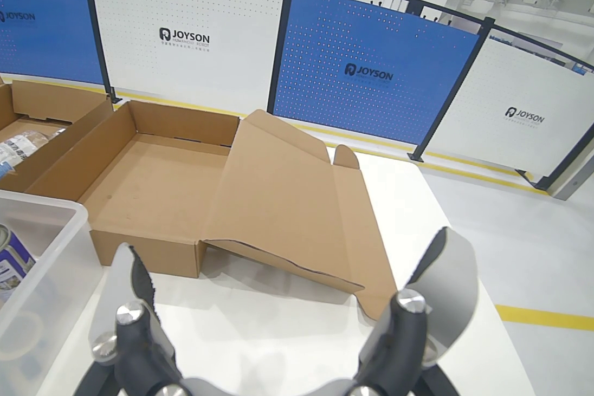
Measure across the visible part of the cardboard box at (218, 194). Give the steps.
Real span ≈ 48.3 cm
Opposite edges: (56, 162), (377, 226)
Apparent span = √((377 − 56)² + (226 − 162)²) = 327 px
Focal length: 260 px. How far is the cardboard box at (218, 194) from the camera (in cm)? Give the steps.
Depth = focal length × real span / apparent span = 260 × 48.3 / 327 = 38.4 cm
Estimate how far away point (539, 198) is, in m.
2.367
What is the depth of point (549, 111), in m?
2.085
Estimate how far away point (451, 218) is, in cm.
188.5
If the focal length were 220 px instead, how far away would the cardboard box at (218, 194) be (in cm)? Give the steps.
Depth = focal length × real span / apparent span = 220 × 48.3 / 327 = 32.5 cm
